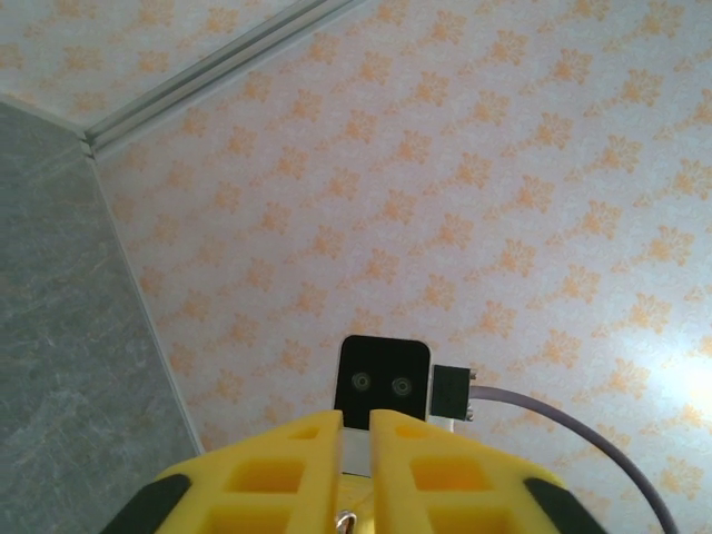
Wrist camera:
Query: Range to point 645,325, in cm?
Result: 59.4 cm.
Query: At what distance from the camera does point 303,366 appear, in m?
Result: 0.686 m.
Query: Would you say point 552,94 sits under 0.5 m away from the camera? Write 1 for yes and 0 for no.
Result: 0
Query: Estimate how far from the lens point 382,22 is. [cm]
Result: 68.0 cm.
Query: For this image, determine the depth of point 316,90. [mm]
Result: 698 mm.
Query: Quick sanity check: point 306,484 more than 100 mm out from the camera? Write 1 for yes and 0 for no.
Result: 0
